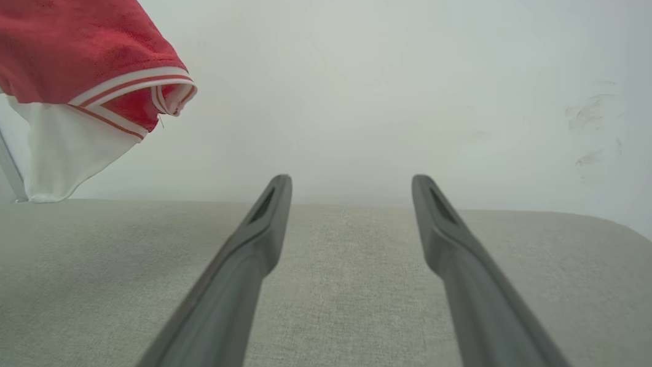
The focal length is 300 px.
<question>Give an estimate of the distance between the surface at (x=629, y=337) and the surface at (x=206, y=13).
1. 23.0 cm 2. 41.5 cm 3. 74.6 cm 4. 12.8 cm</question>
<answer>3. 74.6 cm</answer>
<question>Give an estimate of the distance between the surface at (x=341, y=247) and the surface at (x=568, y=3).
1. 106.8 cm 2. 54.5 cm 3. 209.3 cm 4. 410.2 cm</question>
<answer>2. 54.5 cm</answer>
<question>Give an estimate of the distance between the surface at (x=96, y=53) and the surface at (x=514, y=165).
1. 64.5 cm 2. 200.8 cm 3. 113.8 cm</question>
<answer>1. 64.5 cm</answer>
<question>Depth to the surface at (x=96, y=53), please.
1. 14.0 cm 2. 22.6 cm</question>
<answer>2. 22.6 cm</answer>
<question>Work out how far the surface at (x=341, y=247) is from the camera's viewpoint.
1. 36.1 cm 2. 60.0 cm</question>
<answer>1. 36.1 cm</answer>
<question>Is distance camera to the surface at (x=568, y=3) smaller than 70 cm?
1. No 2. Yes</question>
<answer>2. Yes</answer>
